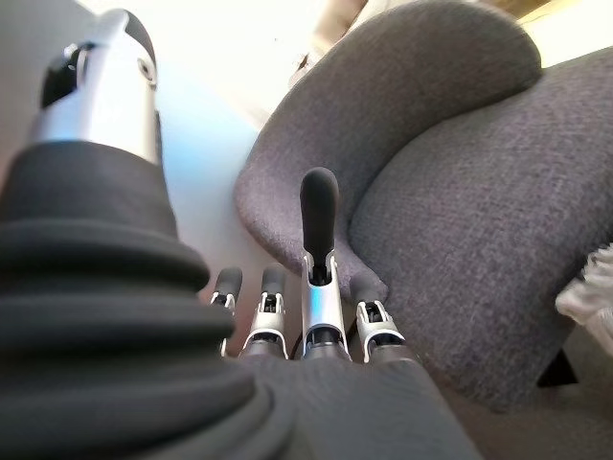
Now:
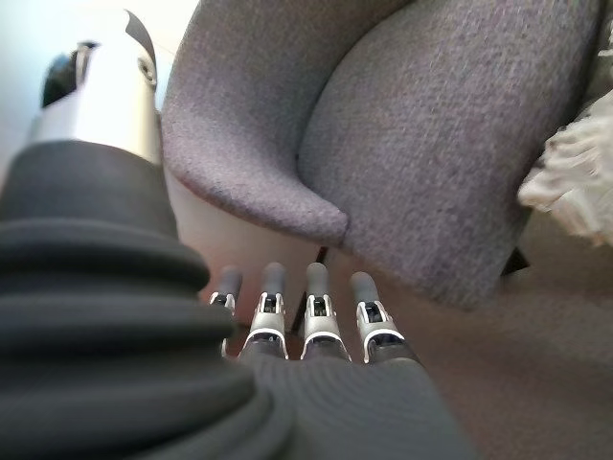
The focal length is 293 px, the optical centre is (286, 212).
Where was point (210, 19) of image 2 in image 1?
[296, 104]
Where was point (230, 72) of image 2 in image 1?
[304, 145]
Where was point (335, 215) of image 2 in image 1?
[377, 284]
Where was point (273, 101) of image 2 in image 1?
[336, 172]
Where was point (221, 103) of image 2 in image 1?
[291, 168]
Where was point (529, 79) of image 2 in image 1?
[574, 196]
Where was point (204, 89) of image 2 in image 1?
[280, 156]
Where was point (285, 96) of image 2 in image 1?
[348, 169]
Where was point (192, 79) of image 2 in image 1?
[273, 147]
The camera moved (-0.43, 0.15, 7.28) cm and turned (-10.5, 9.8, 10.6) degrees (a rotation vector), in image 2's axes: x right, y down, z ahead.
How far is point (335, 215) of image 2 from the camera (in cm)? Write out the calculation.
In image 1: (377, 284)
Lens distortion: small
Corrected for the turn = (377, 284) rotated by (10.5, -9.8, -10.6) degrees = (329, 215)
Disparity in x = 329 - 335 = -6 px, too small to triangulate
Depth ≈ 55.3 cm
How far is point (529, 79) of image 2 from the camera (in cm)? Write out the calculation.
In image 1: (574, 196)
Lens distortion: too large to triangulate
Depth ≈ 37.1 cm
